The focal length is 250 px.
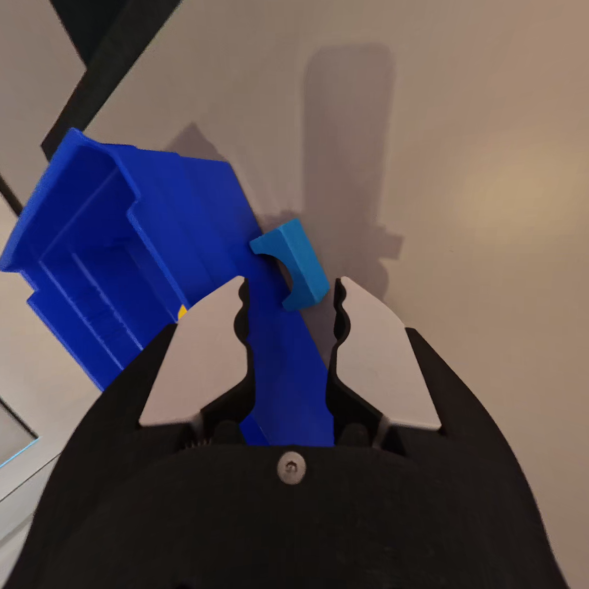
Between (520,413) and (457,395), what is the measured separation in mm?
173

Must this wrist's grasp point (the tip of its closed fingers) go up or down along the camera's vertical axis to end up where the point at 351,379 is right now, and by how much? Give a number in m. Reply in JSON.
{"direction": "down", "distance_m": 0.033}

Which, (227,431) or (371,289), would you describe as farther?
(371,289)

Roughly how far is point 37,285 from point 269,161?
0.241 metres

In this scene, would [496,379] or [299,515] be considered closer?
[299,515]

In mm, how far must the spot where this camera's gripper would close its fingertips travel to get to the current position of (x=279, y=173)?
86

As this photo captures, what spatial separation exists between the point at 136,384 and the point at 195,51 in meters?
0.209

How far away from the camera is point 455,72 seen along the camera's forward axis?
118 millimetres

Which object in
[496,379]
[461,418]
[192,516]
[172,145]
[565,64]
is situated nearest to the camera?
[192,516]

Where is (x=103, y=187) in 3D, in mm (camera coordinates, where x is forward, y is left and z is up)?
(149, 115, 64)

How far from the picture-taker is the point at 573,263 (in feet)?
0.429

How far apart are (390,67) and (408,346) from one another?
0.142m

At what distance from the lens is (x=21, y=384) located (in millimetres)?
1804

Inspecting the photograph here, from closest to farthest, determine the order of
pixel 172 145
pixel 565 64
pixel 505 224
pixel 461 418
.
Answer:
pixel 461 418 → pixel 565 64 → pixel 505 224 → pixel 172 145

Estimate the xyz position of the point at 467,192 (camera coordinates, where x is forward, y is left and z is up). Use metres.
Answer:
(0.137, -0.096, 0.056)

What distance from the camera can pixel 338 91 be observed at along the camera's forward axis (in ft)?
0.462

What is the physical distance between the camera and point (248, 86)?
0.159 m

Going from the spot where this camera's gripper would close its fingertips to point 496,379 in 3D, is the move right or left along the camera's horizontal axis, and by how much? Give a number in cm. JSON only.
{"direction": "right", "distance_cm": 14.5}

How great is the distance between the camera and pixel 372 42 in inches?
4.94

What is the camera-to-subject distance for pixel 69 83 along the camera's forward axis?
0.219 metres

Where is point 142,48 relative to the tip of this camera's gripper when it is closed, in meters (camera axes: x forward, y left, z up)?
(0.032, 0.107, 0.168)

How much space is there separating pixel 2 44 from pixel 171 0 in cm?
21.5

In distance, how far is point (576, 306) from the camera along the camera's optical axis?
138 mm

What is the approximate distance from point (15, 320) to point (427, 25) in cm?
274.6

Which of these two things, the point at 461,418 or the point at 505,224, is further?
the point at 505,224

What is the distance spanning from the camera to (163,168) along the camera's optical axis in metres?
0.131

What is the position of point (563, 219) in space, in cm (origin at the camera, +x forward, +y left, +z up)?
(12.5, -13.6, 3.8)
